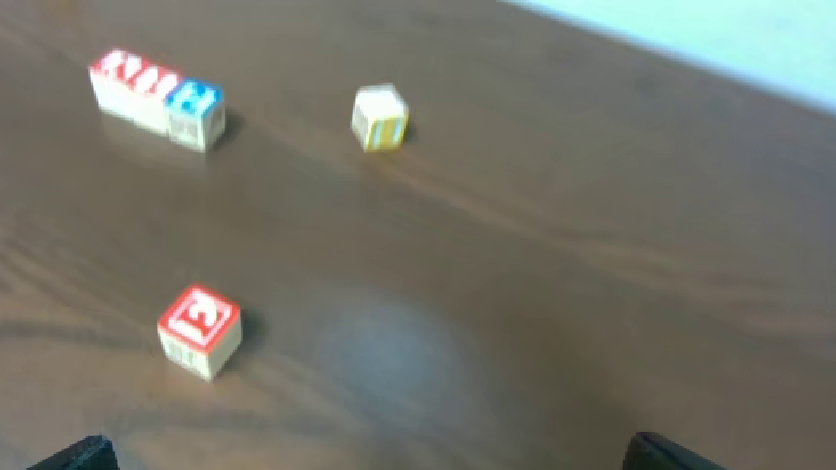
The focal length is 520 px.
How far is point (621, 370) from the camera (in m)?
0.312
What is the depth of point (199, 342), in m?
0.248
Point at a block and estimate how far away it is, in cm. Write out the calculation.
Pixel: (199, 325)
Edge pixels: (178, 363), (222, 298)
Span in the image = √((222 − 178)² + (363 − 298)²) = 78 px
Physical span ≈ 4.0 cm
Depth = focal length × physical span / span in the image = 520 × 4.0 / 78 = 26.7 cm
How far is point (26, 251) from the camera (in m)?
0.296
